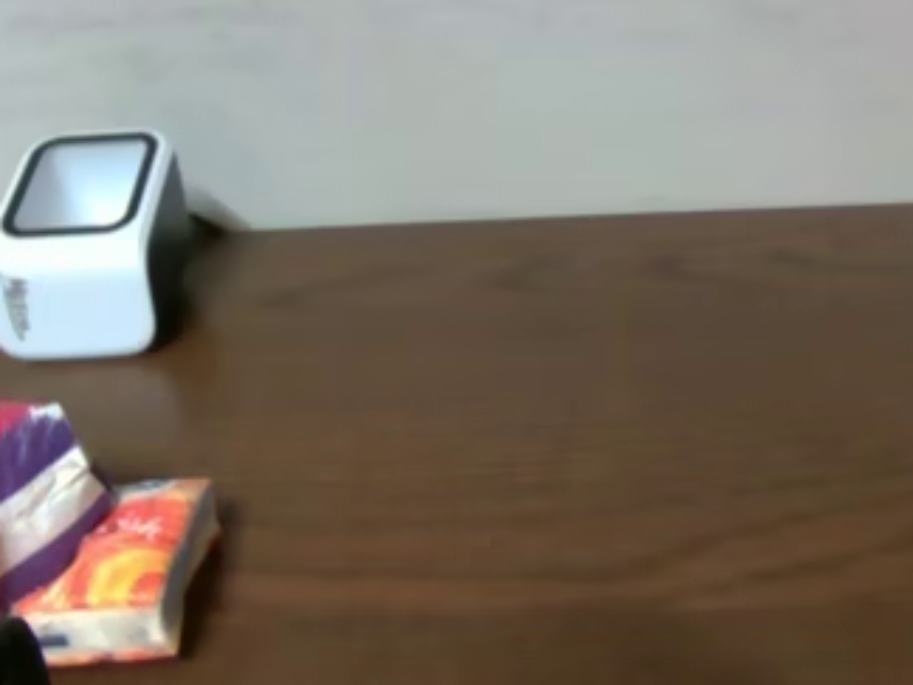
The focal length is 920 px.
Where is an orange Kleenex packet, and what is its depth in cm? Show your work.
Location: (108, 613)
Edges: (88, 537), (181, 619)
Apparent size = √((181 - 88)² + (619 - 537)²) = 124 px
Real size ≈ 4.2 cm
Depth = focal length · real size / apparent size = 920 · 4.2 / 124 = 31.2 cm
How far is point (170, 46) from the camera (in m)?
0.554
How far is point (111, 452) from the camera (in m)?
0.410
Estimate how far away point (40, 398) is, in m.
0.452
